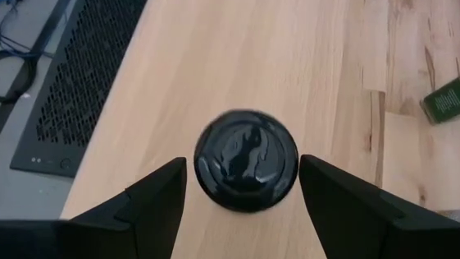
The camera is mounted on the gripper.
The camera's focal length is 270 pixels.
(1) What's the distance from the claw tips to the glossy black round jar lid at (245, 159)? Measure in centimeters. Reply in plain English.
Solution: Around 2 centimeters to the glossy black round jar lid at (245, 159).
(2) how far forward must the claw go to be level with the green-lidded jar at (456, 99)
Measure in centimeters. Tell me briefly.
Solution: Still 22 centimeters.
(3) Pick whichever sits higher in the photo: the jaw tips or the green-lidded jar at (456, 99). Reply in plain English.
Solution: In the photo, the green-lidded jar at (456, 99) appears higher than the jaw tips.
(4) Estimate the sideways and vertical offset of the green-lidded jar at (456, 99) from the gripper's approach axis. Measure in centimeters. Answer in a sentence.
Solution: The sideways and vertical offset from the gripper's axis to the green-lidded jar at (456, 99) is 28 centimeters right and 3 centimeters down.
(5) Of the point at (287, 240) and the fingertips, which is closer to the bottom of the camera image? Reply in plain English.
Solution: The point at (287, 240) is closer to the bottom edge than the fingertips.
